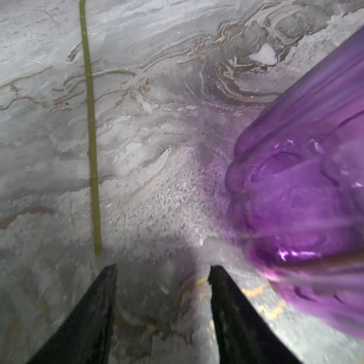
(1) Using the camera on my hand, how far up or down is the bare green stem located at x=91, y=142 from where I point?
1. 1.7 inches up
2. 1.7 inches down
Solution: 1. 1.7 inches up
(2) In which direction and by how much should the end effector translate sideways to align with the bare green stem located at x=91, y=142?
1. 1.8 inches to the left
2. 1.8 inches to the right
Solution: 1. 1.8 inches to the left
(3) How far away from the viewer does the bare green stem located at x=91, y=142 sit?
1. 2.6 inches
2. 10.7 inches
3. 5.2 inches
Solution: 3. 5.2 inches
